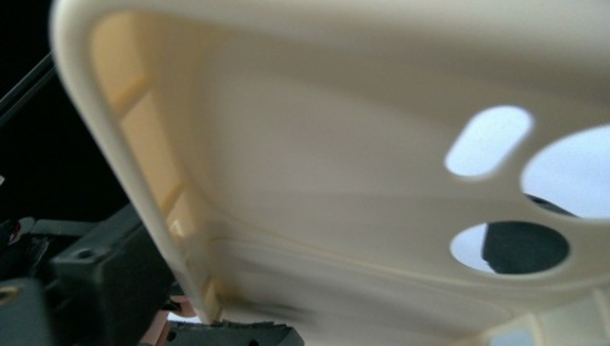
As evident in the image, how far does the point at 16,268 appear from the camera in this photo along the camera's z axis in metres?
0.11

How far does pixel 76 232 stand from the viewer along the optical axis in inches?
4.99

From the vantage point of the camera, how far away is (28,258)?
11.7 centimetres

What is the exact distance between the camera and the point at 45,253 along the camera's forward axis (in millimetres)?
119
